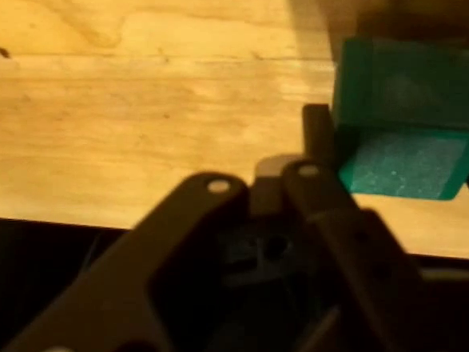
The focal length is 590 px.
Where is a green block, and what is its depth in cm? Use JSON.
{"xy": [411, 83], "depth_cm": 15.0}
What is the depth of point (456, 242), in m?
0.28
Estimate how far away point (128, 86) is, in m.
0.22
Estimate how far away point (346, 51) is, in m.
0.15
